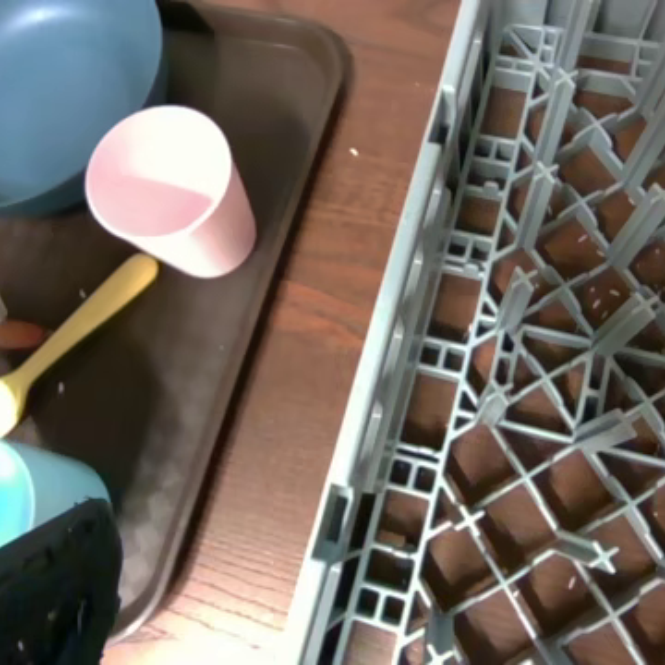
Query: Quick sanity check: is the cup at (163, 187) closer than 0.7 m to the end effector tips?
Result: yes
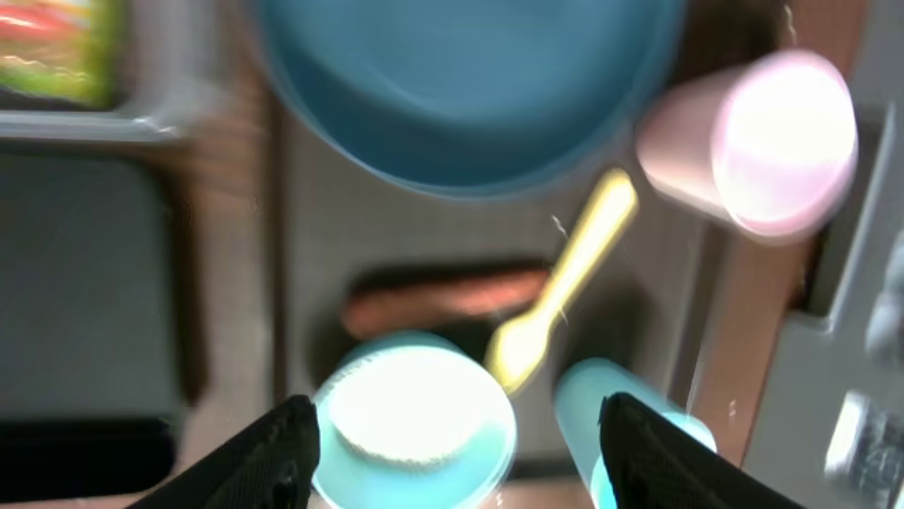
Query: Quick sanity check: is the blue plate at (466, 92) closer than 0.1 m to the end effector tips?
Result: no
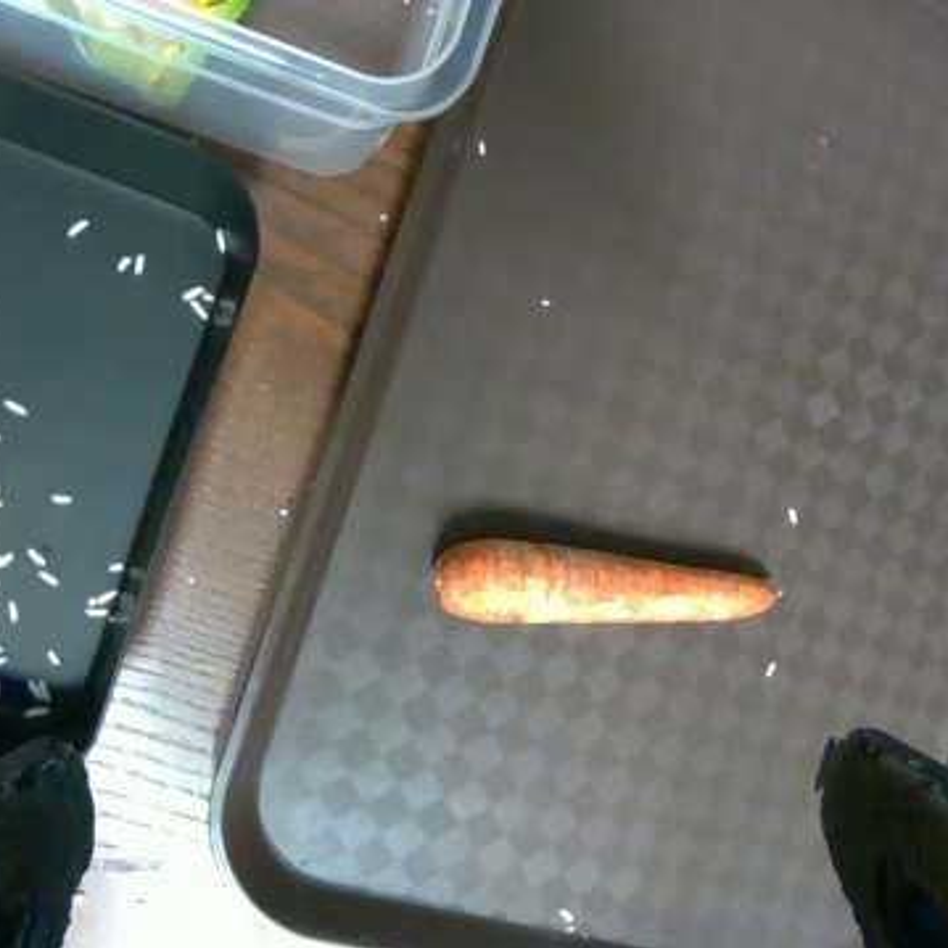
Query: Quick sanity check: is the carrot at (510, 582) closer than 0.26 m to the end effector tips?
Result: yes
